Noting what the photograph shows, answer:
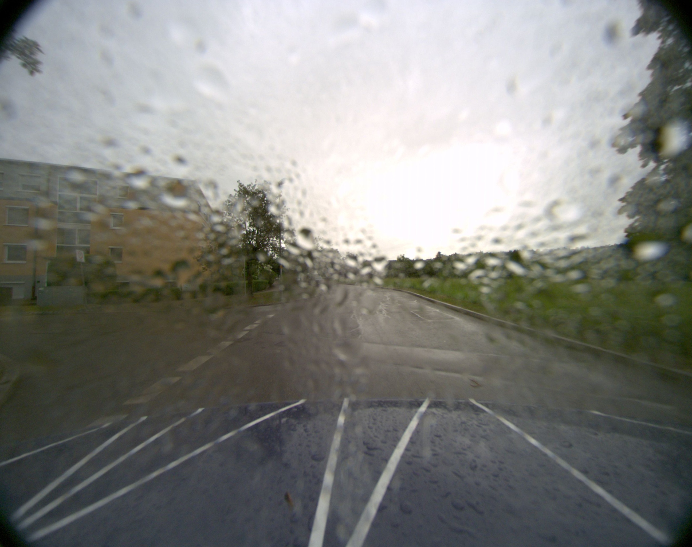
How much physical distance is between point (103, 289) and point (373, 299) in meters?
17.2

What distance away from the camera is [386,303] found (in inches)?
475

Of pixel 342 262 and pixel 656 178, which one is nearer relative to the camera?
pixel 656 178

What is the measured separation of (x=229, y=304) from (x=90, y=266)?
32.0 feet

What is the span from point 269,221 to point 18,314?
39.3ft

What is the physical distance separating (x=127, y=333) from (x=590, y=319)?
12580 mm

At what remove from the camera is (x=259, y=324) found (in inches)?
333

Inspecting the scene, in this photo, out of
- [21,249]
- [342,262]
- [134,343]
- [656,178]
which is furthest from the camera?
[342,262]

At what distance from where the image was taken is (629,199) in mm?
4655

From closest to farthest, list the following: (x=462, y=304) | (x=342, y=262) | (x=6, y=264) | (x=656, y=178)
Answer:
(x=656, y=178) < (x=462, y=304) < (x=6, y=264) < (x=342, y=262)

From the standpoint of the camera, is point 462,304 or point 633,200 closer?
point 633,200

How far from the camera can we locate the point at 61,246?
751 inches

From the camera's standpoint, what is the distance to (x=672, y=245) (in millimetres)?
3658

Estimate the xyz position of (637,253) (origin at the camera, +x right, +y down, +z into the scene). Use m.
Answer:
(5.32, -0.41, 4.46)

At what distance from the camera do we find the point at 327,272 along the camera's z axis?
2386 inches

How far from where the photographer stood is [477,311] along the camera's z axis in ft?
28.5

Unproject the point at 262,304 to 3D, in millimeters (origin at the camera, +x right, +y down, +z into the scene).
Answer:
(-5101, 1688, 14633)

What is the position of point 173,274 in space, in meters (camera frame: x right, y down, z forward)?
(-14.75, -0.12, 20.57)

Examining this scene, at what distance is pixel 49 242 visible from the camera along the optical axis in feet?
59.3

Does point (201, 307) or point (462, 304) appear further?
point (201, 307)

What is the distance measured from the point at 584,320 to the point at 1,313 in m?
21.9

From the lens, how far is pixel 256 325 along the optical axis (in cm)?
821

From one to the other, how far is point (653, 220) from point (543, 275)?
282 ft
